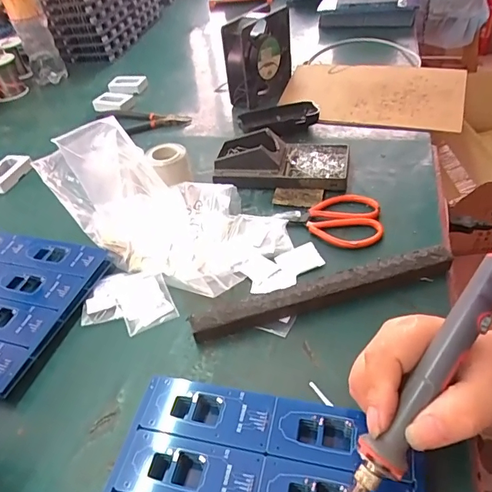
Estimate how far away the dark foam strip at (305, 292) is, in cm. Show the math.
Endpoints: (192, 328), (450, 253)
True size ≈ 23.8 cm
Size in pixels = sqrt((450 - 192)^2 + (328 - 253)^2) = 269 px
Focal length ≈ 440 px
Depth = focal length * true size / size in pixels = 440 * 23.8 / 269 = 38.9 cm
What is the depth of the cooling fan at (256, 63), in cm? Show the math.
Endpoints: (262, 13), (262, 107)
True size ≈ 14.7 cm
Size in pixels = 107 - 13 = 94 px
Depth = focal length * true size / size in pixels = 440 * 14.7 / 94 = 68.8 cm
